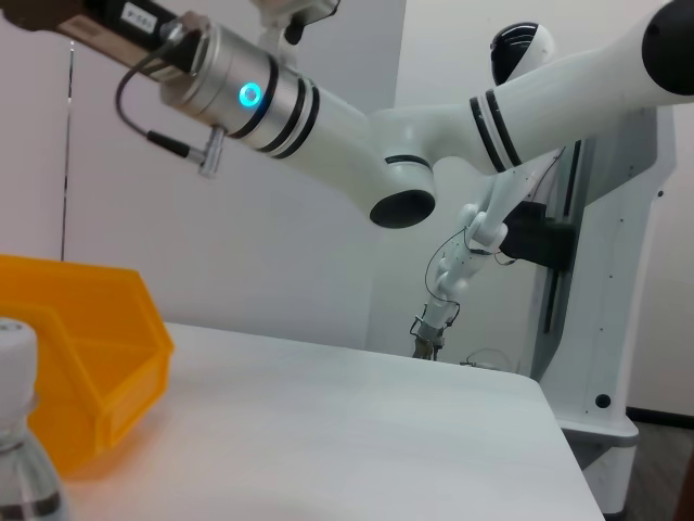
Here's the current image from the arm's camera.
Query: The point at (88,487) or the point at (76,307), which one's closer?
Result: The point at (88,487)
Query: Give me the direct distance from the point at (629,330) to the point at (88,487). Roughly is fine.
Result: 70 inches
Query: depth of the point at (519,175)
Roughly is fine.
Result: 69 inches
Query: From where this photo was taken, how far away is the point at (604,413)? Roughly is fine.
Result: 77 inches
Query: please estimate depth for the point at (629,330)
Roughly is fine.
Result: 75 inches
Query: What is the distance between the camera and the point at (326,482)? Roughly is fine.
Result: 18 inches
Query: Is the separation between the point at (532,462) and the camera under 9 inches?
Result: No
